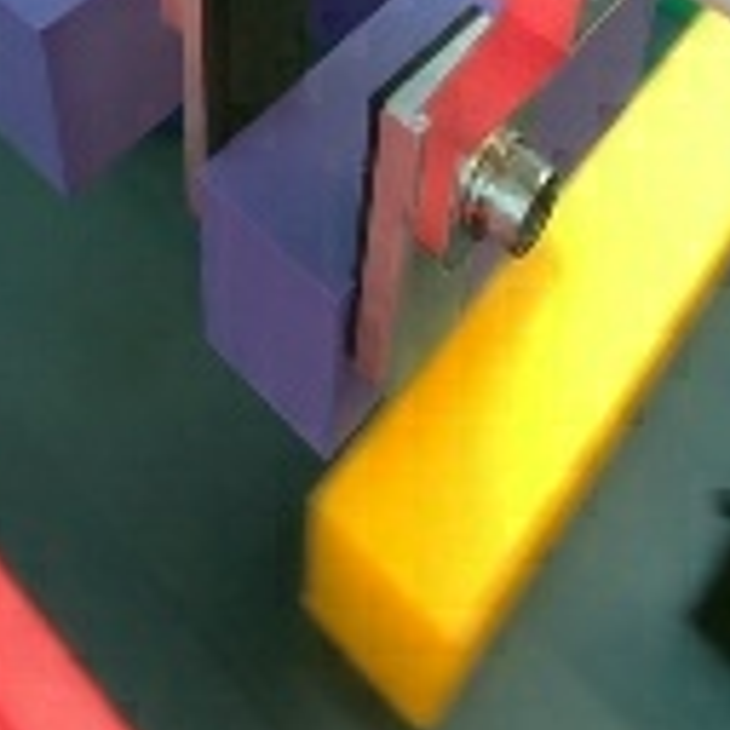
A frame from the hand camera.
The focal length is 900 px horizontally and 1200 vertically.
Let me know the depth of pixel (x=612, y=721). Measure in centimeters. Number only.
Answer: 21.5
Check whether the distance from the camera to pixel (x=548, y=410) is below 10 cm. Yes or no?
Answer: No
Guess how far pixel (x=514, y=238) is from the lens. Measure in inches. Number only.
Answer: 4.9
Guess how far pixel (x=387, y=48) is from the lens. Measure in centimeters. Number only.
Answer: 17.5
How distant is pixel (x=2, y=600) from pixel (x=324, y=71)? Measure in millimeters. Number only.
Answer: 93
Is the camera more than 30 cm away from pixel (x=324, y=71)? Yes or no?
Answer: No
